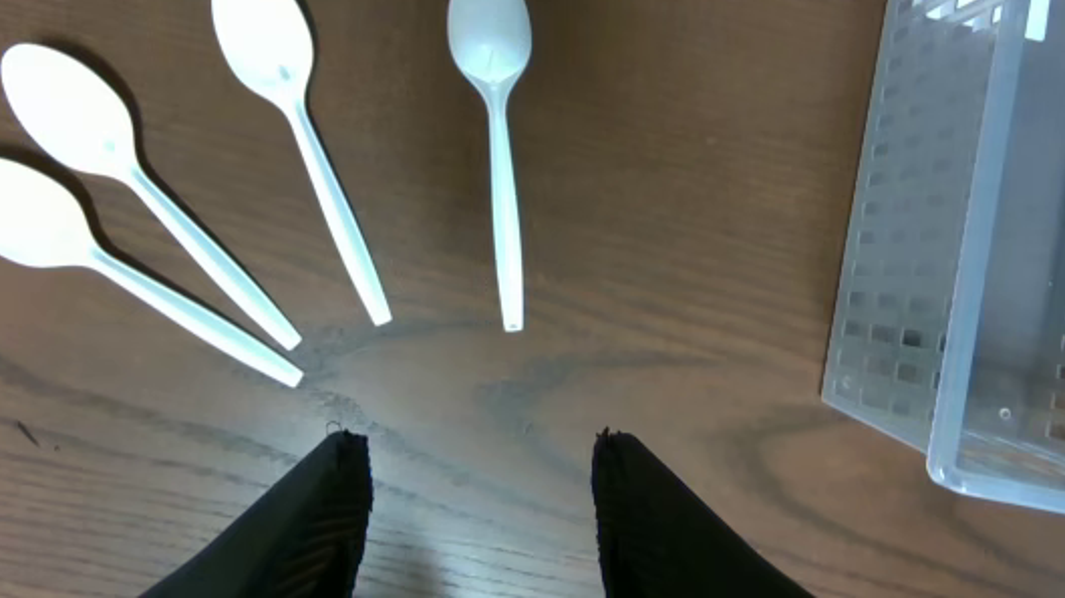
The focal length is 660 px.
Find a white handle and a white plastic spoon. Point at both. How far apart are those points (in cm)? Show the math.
White handle: at (194, 238), depth ≈ 28.3 cm
White plastic spoon: at (69, 107), depth ≈ 27.7 cm
Offset across the image ≈ 7.6 cm
Depth offset = 28.3 − 27.7 = 0.6 cm
Straight-line distance = √(offset across the image² + depth offset²) = √(7.6² + 0.6²) = 7.6 cm
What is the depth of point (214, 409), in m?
0.28
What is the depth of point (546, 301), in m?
0.29
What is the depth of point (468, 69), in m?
0.29
